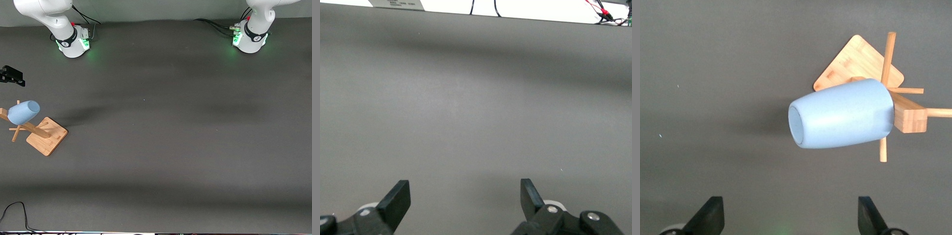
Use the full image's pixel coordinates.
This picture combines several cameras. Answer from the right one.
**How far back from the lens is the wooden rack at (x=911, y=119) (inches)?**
9.2

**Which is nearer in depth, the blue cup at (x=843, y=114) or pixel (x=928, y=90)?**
blue cup at (x=843, y=114)

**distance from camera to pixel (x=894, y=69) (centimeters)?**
53.2

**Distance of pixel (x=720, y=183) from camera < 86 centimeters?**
Yes

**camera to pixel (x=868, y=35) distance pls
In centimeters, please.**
52.6

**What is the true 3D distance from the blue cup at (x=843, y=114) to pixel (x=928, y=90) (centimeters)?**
41.3

